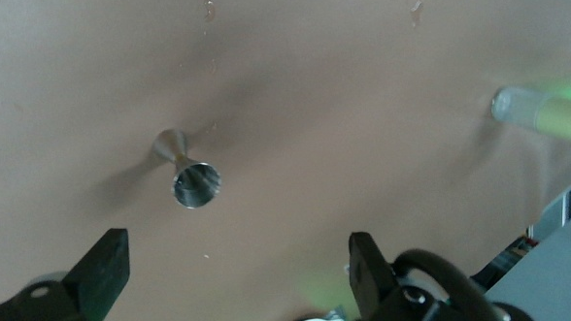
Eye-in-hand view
Query: Lateral shift needed to align the end effector with the jigger at (x=187, y=174)? A rough figure will do.
Result: 0.06 m to the left.
Query: How far ahead, along the approach direction, is the jigger at (x=187, y=174) from the gripper fingers? A rough figure will do.
Result: I'd say 0.20 m.
